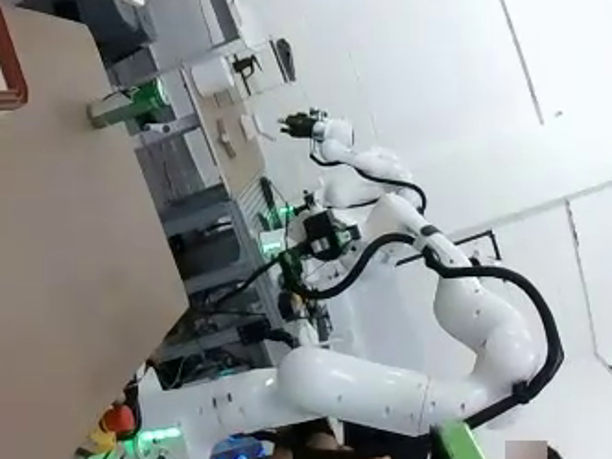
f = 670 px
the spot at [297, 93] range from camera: 469.6 centimeters.
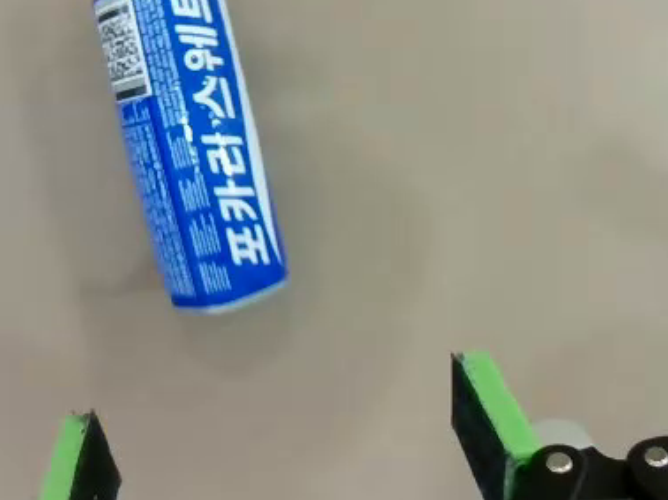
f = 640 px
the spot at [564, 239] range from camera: 33.9 centimeters.
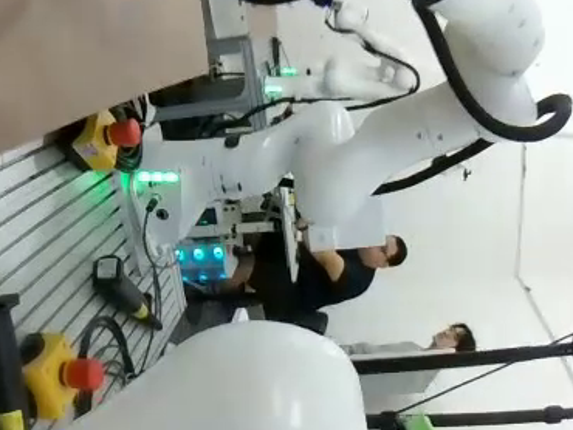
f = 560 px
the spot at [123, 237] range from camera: 93.7 centimeters.
